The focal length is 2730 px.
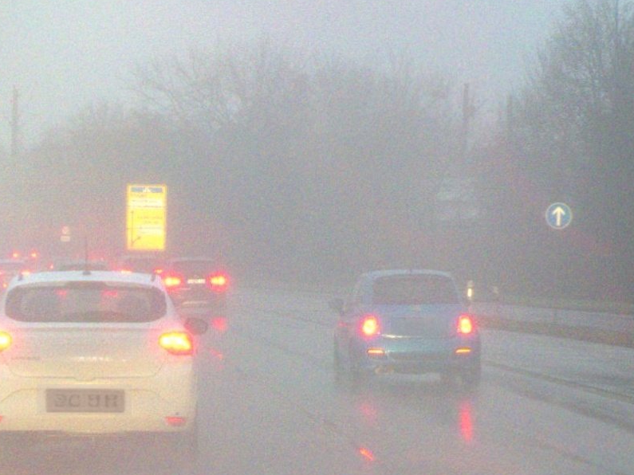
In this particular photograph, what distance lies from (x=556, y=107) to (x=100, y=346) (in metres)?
44.6

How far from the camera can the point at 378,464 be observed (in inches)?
1298

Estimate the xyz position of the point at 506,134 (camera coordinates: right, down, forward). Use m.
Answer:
(4.40, -2.37, 63.55)

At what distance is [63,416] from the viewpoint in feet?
63.5

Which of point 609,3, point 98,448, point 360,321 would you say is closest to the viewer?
point 98,448

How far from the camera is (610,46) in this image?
63.3 m

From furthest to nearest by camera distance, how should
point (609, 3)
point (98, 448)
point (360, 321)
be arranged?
point (609, 3), point (360, 321), point (98, 448)

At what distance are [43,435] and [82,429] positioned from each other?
0.92 feet

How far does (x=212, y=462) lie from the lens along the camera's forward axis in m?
19.5

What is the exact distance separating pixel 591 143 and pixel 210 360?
1755 inches

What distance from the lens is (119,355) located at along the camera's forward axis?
63.8ft

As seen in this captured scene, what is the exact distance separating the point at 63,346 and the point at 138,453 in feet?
3.05

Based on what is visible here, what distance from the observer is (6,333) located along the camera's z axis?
19.5 m

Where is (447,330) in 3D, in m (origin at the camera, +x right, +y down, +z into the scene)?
(1.57, 1.11, 32.90)

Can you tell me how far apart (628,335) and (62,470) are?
44.6 m

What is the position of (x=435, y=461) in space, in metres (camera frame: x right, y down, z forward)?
(1.43, 2.68, 32.89)

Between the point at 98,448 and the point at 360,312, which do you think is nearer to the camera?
the point at 98,448

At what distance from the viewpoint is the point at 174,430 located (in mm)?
19422

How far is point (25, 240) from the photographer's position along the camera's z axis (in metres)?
19.5

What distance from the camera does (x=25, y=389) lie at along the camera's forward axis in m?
19.4

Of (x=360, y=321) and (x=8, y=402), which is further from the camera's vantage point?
(x=360, y=321)

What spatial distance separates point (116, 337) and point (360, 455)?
13.7m

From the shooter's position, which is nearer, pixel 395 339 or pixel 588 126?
pixel 395 339
